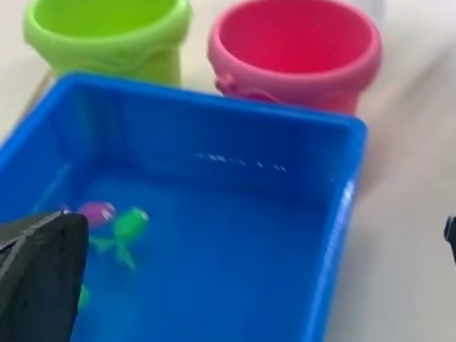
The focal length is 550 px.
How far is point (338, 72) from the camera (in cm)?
32.8
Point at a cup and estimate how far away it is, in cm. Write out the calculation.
Position in the image: (126, 38)
Endpoints: (25, 14), (186, 30)
Span in pixels = sqrt((186 - 25)^2 + (30 - 14)^2) = 162 px
Actual span: about 10.7 cm
Depth = focal length * actual span / span in pixels = 550 * 10.7 / 162 = 36.3 cm
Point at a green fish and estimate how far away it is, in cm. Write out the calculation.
Position in the image: (130, 225)
Endpoints: (114, 248), (136, 207)
Span in pixels = sqrt((136 - 114)^2 + (248 - 207)^2) = 47 px
Actual span: about 2.9 cm
Depth = focal length * actual span / span in pixels = 550 * 2.9 / 47 = 33.9 cm
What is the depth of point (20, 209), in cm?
30.4
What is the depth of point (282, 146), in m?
0.330
